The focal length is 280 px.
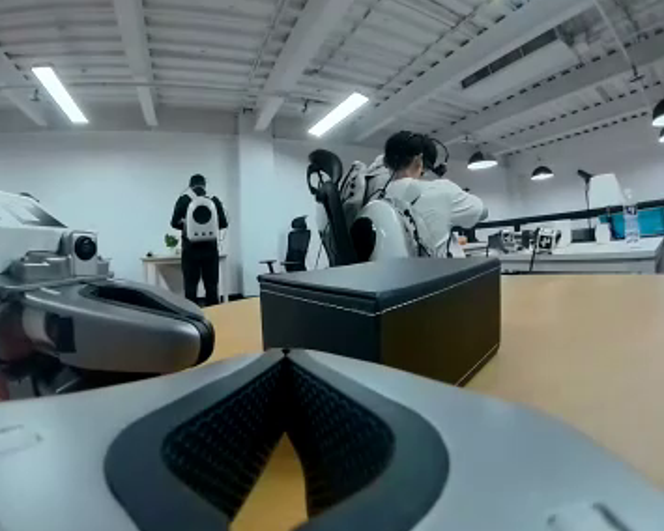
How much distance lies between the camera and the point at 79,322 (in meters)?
0.116

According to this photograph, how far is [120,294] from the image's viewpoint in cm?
16.6

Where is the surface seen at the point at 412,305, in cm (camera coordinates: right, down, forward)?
(5.2, 2.6, 18.3)

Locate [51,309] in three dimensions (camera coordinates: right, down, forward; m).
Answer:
(-0.148, 0.030, 0.111)

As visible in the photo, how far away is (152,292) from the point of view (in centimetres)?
16.6

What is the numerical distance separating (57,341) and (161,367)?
0.202 feet

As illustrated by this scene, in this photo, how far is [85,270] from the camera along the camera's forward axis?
16.4 cm

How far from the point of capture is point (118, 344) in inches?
4.88

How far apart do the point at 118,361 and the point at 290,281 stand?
12.6 cm

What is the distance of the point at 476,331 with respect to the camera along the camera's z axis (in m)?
0.255

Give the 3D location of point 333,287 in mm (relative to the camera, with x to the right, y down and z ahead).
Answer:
(1, 14, 185)

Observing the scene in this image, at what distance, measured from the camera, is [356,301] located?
170 millimetres

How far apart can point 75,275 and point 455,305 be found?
287 millimetres

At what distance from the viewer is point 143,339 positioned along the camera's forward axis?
0.421 ft

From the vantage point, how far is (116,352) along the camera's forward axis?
12.4 cm

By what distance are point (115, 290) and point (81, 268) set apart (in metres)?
0.035
